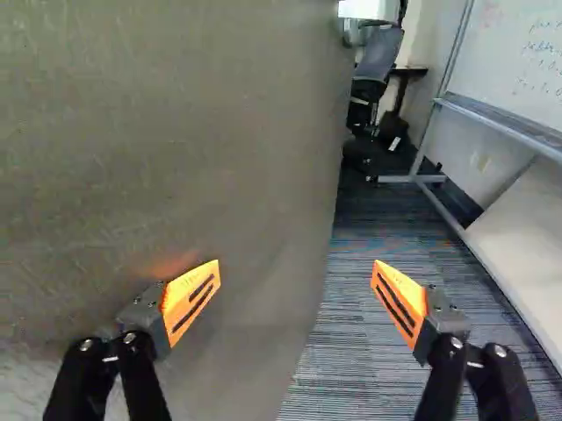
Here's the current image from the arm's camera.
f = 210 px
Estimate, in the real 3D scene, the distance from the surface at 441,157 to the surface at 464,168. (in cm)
About 31.8 centimeters.
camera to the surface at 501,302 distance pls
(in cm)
It's roughly 95.9 centimeters from the lens.
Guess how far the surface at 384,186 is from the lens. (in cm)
The depth is 176.2 centimeters.
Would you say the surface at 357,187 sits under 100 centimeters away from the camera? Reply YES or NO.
NO.
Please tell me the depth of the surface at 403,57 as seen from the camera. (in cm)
Around 230.5 centimeters.
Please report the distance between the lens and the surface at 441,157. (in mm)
Roughly 1772 millimeters from the viewpoint.
